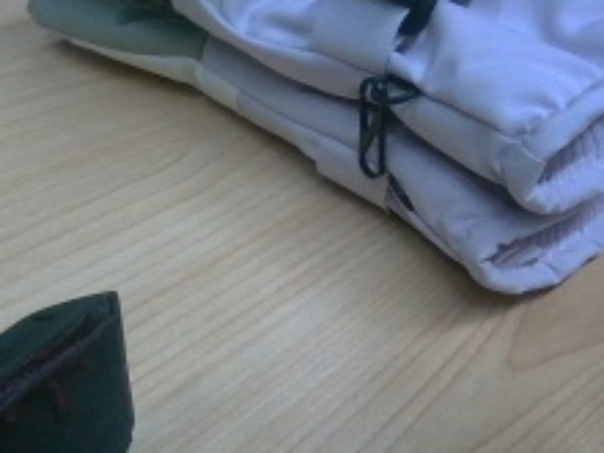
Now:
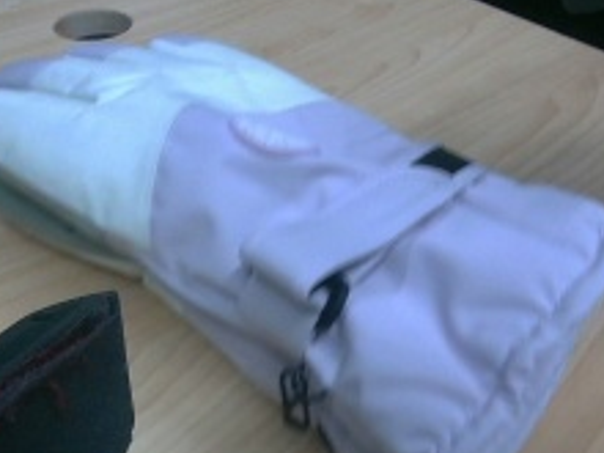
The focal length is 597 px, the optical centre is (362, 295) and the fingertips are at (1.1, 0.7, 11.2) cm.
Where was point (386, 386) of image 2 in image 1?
[487, 58]
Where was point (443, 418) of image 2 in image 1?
[555, 82]
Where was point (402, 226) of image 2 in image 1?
out of view
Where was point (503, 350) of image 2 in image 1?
out of view
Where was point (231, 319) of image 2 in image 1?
[300, 58]
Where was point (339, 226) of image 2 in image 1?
out of view
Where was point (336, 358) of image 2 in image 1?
[424, 58]
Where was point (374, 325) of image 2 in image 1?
[470, 18]
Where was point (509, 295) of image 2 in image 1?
out of view
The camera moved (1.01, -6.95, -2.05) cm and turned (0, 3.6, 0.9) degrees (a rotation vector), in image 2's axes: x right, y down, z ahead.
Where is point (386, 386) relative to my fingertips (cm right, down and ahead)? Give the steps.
In image 1: (487, 58)
Lens distortion: small
Corrected for the turn = (487, 58) rotated by (0, -3.6, -0.9) degrees = (445, 59)
Shift in y = 59 - 386 = -327 px
Pixels from centre = 59 - 295 = -236 px
Depth = (focal length * move down - pixels from centre * move ahead) / shift = (597 * (-6.95) - (-236) * (-2.05)) / (-327) = (-4149.15 - 483.8) / (-327) = -4632.95 / (-327) = 14.2 cm
Right of the camera = (x - centre x) * depth / focal length = (386 - 362) * 14.2 / 597 = 0.6 cm
Down from the camera = (y - centre y) * depth / focal length = (386 - 295) * 14.2 / 597 = 2.2 cm
Offset = (right, down, depth) - fingertips = (0.6, 2.2, 14.2) - (1.1, 0.7, 11.2) = (-0.5, 1.5, 3.0) cm
If I closed now, would that point be between the fingertips? no
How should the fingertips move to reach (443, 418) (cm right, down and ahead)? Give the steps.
In image 1: (555, 82)
Lens distortion: small
Corrected for the turn = (555, 82) rotated by (0, -3.6, -0.9) degrees = (511, 83)
Shift in y = 83 - 418 = -335 px
Pixels from centre = 83 - 295 = -212 px
Depth = (focal length * move down - pixels from centre * move ahead) / shift = (597 * (-6.95) - (-212) * (-2.05)) / (-335) = (-4149.15 - 434.6) / (-335) = -4583.75 / (-335) = 13.7 cm
Right of the camera = (x - centre x) * depth / focal length = (443 - 362) * 13.7 / 597 = 1.9 cm
Down from the camera = (y - centre y) * depth / focal length = (418 - 295) * 13.7 / 597 = 2.8 cm
Offset = (right, down, depth) - fingertips = (1.9, 2.8, 13.7) - (1.1, 0.7, 11.2) = (0.8, 2.1, 2.5) cm
If I closed now, would that point be between the fingertips? no
